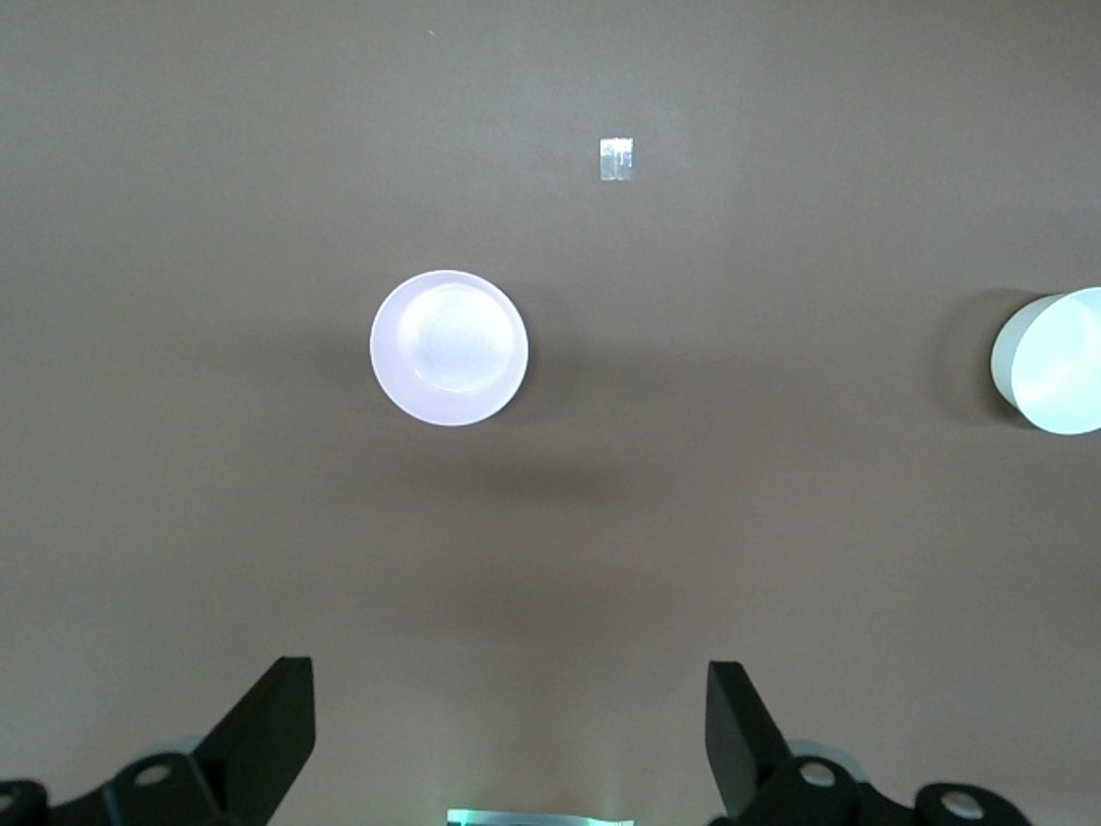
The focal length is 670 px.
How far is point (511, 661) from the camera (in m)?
0.642
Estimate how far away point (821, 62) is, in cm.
49.7
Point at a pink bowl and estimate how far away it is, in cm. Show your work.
Location: (449, 345)
Opposite edges: (370, 348), (528, 348)
Size in pixels = 528 - 370 = 158 px
True size ~ 12.4 cm
Distance = focal length * true size / size in pixels = 670 * 12.4 / 158 = 52.6 cm
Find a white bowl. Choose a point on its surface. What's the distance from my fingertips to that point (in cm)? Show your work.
Where the fingertips would meet: at (514, 672), depth ~ 16.4 cm
White bowl: at (1053, 362), depth ~ 55.9 cm
Ahead = object depth - fingertip depth = 55.9 - 16.4 = 39.5 cm
Right of the fingertips ~ 43.2 cm
Down from the fingertips ~ -11.2 cm
Total distance = sqrt(ahead**2 + right**2 + down**2) = sqrt(39.5**2 + 43.2**2 + (-11.2)**2) = 59.6 cm
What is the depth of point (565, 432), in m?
0.577
